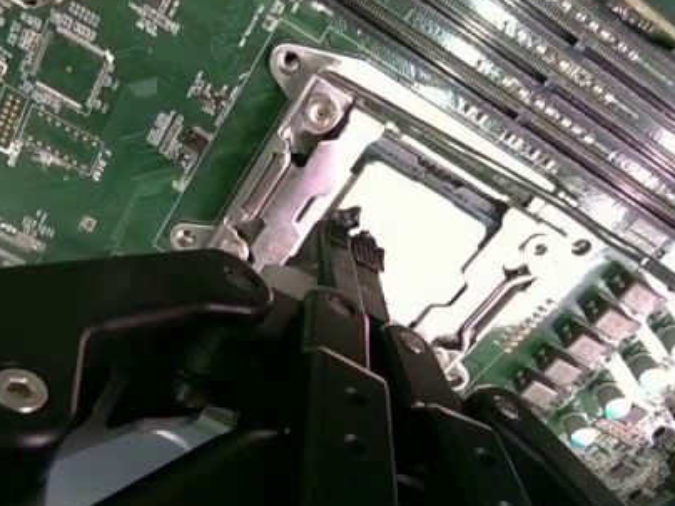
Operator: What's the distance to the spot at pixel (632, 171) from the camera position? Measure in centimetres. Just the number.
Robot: 17.7
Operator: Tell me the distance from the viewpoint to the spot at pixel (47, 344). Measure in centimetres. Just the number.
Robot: 7.7
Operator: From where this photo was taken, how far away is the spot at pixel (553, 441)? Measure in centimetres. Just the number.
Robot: 11.7
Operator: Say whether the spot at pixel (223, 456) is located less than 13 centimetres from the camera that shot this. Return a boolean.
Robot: True
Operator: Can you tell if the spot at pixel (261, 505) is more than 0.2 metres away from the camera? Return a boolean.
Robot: False
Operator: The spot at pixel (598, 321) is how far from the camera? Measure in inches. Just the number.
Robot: 7.6
